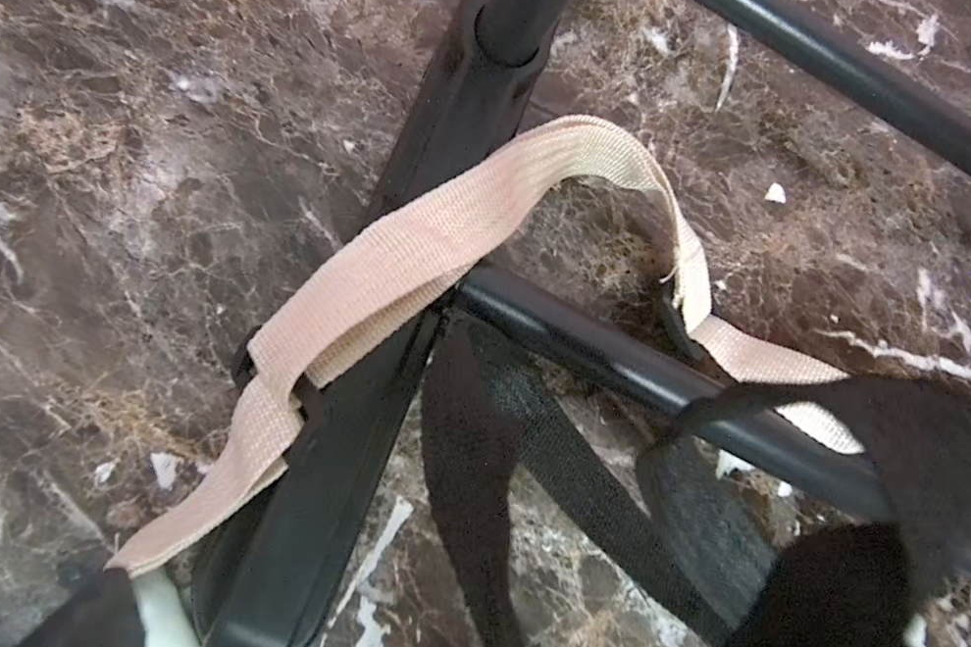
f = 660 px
[request] At which pixel can you see the cream strap, and how far away, in cm?
[reply] (455, 232), 21 cm
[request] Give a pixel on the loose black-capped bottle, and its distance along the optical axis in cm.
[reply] can't see any loose black-capped bottle
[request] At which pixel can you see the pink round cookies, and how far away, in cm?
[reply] not in the image
